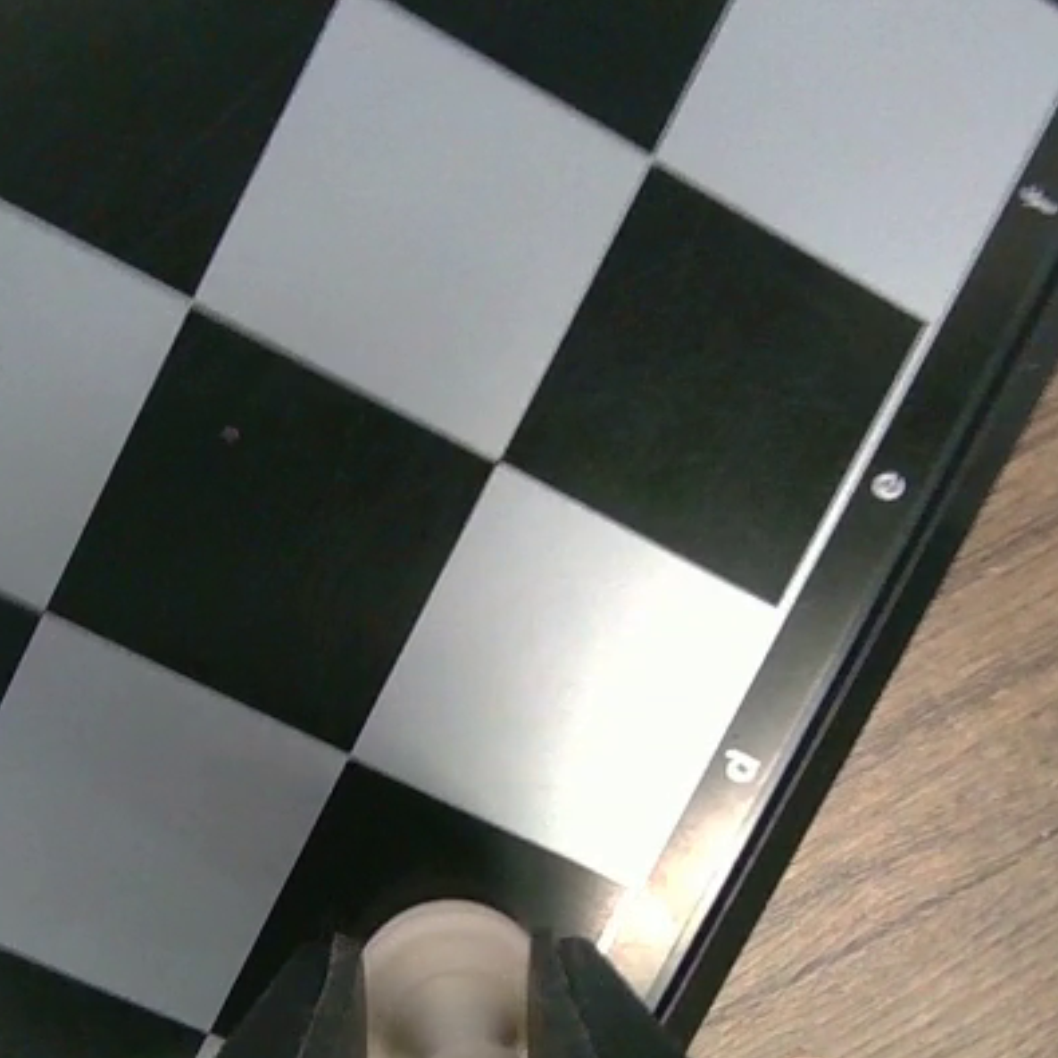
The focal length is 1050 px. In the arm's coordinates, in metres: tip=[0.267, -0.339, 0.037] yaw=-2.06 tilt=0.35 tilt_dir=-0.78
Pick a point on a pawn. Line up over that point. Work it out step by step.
Pawn: at (445, 965)
Where the gripper would land: (448, 1002)
Gap right in the picture: about 0.000 m
Gap up in the picture: about 0.002 m
Picture right, in the arm's axes = (cos(yaw), sin(yaw)) = (cos(-2.06), sin(-2.06)) = (-0.470, -0.883)
Picture up, in the arm's axes = (-sin(yaw), cos(yaw)) = (0.883, -0.470)
Move = gap right * picture right + gap up * picture up = 0.000 * (-0.470, -0.883) + 0.002 * (0.883, -0.470) = (0.002, -0.001) m
Goal = tip + move = (0.267, -0.339) + (0.002, -0.001) = (0.269, -0.340) m
Length of the move = sqrt(0.002^2 + (-0.001)^2) = 0.002 m
Already lined up (within 0.02 m)? 0.002 < 0.02, so yes
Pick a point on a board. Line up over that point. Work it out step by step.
Board: at (237, 462)
Where the gripper would land: (448, 1002)
Gap right in the picture: about -0.018 m
Gap up in the picture: about 0.049 m
Picture right, in the arm's axes = (cos(yaw), sin(yaw)) = (cos(-2.06), sin(-2.06)) = (-0.470, -0.883)
Picture up, in the arm's axes = (-sin(yaw), cos(yaw)) = (0.883, -0.470)
Move = gap right * picture right + gap up * picture up = -0.018 * (-0.470, -0.883) + 0.049 * (0.883, -0.470) = (0.052, -0.007) m
Goal = tip + move = (0.267, -0.339) + (0.052, -0.007) = (0.319, -0.346) m
Length of the move = sqrt(0.052^2 + (-0.007)^2) = 0.052 m
Already lined up (within 0.02 m)? 0.052 >= 0.02, so no
